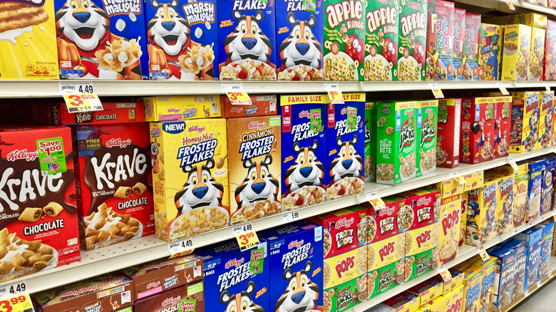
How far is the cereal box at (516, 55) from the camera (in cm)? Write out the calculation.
Edge pixels: (518, 24), (514, 80)
Physical size ≈ 39.4 cm
Size in the image = √((518 − 514)² + (80 − 24)²) = 56 px
Focal length ≈ 410 px
Depth = focal length × physical size / size in the image = 410 × 39.4 / 56 = 288.5 cm
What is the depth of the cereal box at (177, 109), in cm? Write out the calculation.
Edge pixels: (144, 109), (221, 105)
Physical size ≈ 25.0 cm
Size in the image = √((221 − 144)² + (109 − 105)²) = 77 px
Depth = focal length × physical size / size in the image = 410 × 25.0 / 77 = 133.1 cm
